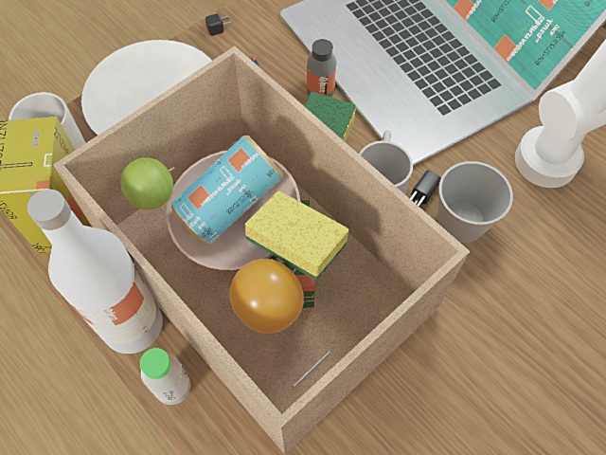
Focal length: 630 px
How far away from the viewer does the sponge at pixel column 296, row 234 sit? 676 mm
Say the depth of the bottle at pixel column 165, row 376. 663 mm
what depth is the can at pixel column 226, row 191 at 697 mm
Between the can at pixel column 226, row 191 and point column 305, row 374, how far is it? 240 mm
